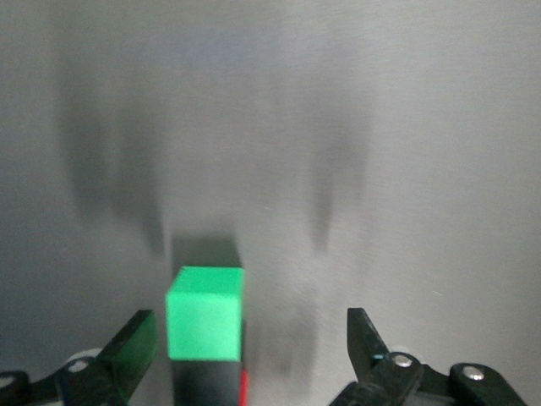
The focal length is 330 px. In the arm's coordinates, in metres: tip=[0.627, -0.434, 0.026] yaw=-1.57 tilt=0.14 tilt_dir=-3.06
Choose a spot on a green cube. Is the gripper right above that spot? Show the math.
Green cube: pixel (204, 313)
Where the gripper would land: (255, 300)
Error right in the picture ≈ -0.021 m
Error up in the picture ≈ 0.017 m (measured parallel to the ground, though from here the point appears below the landing spot)
Picture right, in the arm's axes = (cos(yaw), sin(yaw)) = (cos(-1.57), sin(-1.57)) = (0.001, -1.000)
Picture up, in the arm's axes = (-sin(yaw), cos(yaw)) = (1.000, 0.001)
Move = error right × picture right + error up × picture up = -0.021 × (0.001, -1.000) + 0.017 × (1.000, 0.001) = (0.017, 0.021) m
Target = tip + move = (0.627, -0.434) + (0.017, 0.021) = (0.644, -0.413) m
Distance to move = √(0.017² + 0.021²) = 0.027 m
Lined up (within 0.02 m)? 0.027 ≥ 0.02, so no
